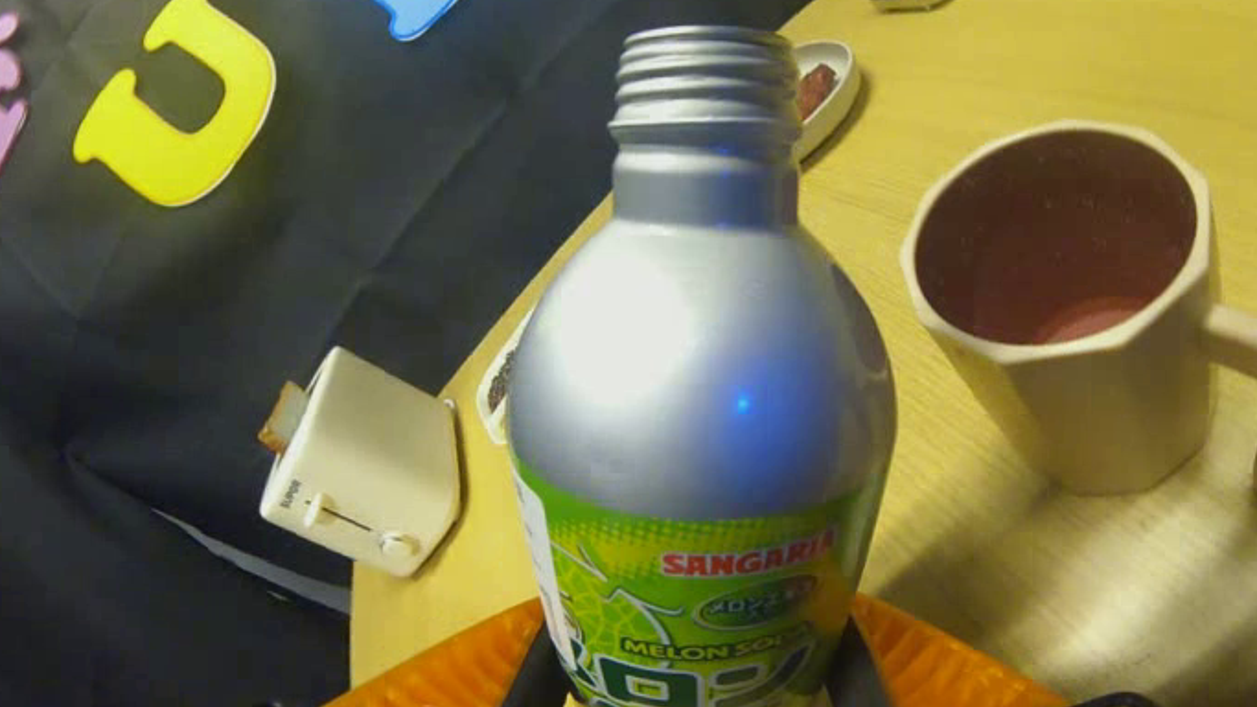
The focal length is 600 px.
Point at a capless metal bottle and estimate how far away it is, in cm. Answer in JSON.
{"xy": [700, 380], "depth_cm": 7.6}
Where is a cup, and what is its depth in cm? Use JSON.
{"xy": [1099, 393], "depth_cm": 11.1}
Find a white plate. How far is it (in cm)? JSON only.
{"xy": [814, 52], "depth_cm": 45.8}
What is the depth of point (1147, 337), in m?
0.095
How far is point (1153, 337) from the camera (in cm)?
9.5
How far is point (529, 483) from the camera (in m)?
0.089
